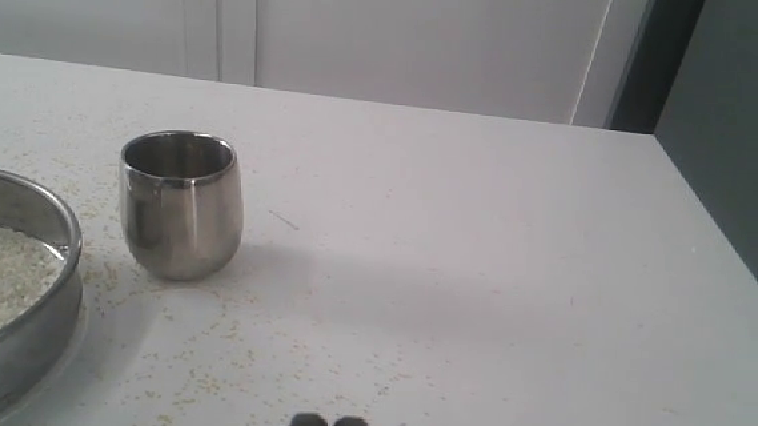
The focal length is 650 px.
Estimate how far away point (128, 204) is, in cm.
38.1
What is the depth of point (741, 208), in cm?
101.5
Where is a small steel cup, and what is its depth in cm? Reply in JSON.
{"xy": [181, 200], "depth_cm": 36.8}
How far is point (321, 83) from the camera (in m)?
1.049
